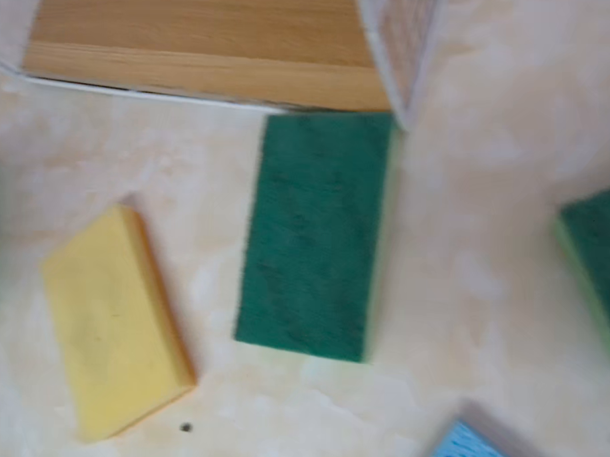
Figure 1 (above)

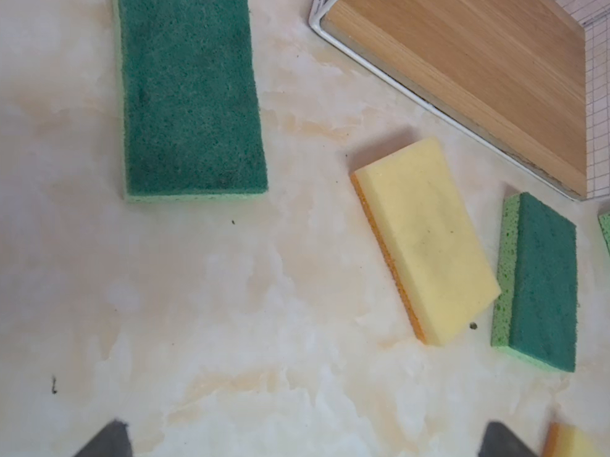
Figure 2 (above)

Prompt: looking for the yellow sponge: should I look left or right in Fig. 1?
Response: Left

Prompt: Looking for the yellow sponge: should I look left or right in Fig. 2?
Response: Right

